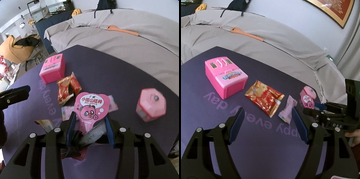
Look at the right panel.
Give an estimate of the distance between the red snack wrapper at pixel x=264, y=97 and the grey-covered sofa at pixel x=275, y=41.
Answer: Just about 79 cm.
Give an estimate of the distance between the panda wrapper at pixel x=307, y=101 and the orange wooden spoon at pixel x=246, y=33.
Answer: Just about 90 cm.
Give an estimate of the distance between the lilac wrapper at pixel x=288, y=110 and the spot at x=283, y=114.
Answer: Just about 2 cm.
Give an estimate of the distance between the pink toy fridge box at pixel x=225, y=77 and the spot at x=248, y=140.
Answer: Just about 14 cm.
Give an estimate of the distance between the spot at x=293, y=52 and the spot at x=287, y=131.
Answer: Just about 85 cm.
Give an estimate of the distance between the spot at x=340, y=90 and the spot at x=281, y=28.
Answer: Just about 80 cm.
